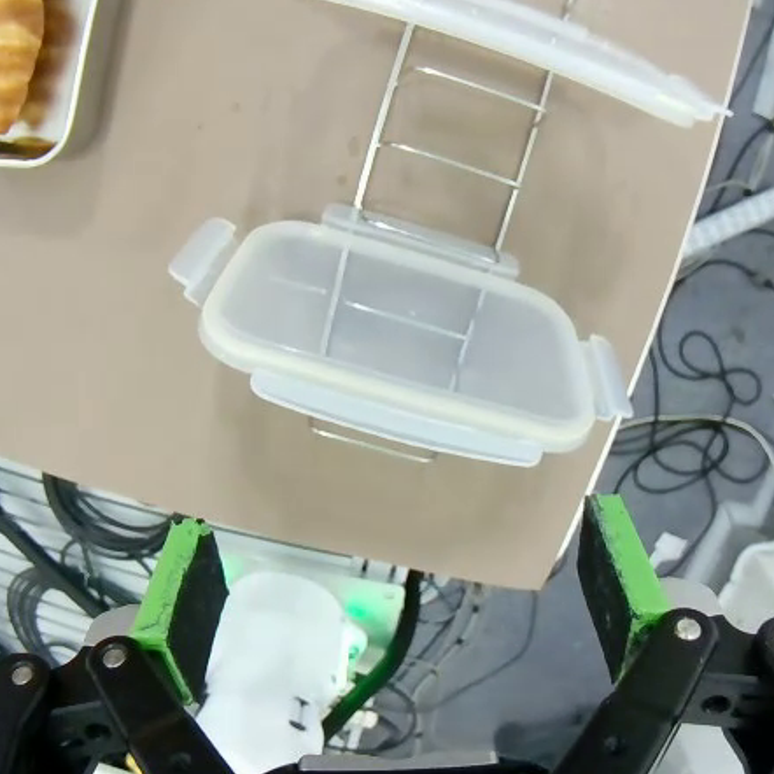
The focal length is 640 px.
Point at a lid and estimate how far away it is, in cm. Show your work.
Location: (377, 337)
Endpoints: (179, 279), (628, 407)
Apparent size = sqrt((628 - 179)**2 + (407 - 279)**2) = 467 px
Actual size ~ 22.2 cm
Distance from the camera = focal length * actual size / apparent size = 640 * 22.2 / 467 = 30.4 cm
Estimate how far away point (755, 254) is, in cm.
127.8
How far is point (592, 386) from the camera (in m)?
0.316
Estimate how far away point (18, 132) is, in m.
0.356
